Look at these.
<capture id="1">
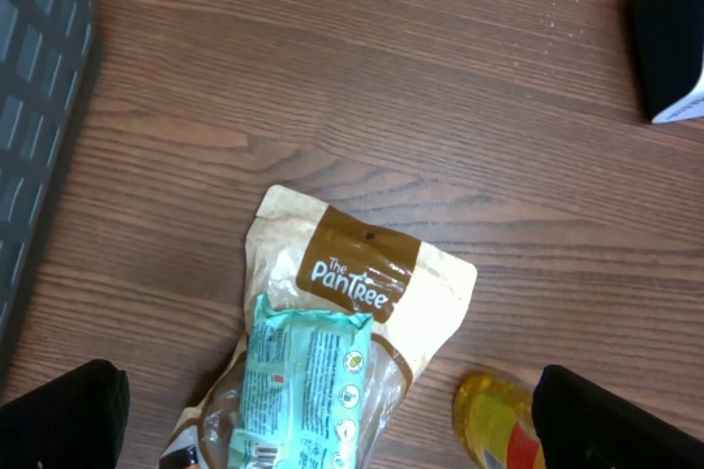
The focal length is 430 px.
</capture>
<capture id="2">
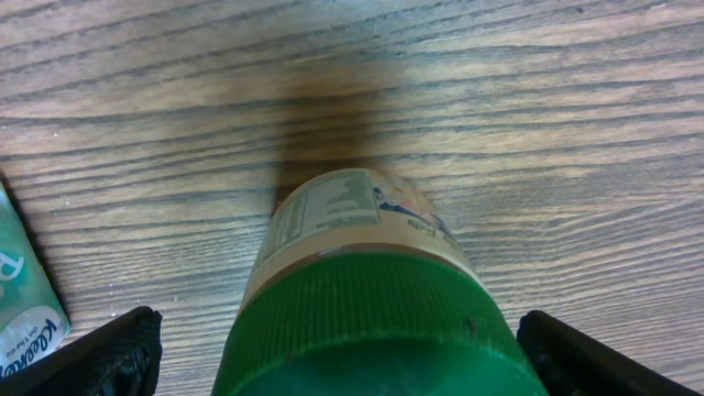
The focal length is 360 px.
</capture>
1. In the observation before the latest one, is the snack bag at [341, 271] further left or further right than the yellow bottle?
left
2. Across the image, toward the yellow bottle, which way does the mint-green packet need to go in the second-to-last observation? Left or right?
right
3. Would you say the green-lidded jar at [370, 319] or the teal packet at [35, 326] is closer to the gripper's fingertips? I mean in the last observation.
green-lidded jar
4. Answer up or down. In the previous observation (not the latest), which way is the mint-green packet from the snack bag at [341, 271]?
down
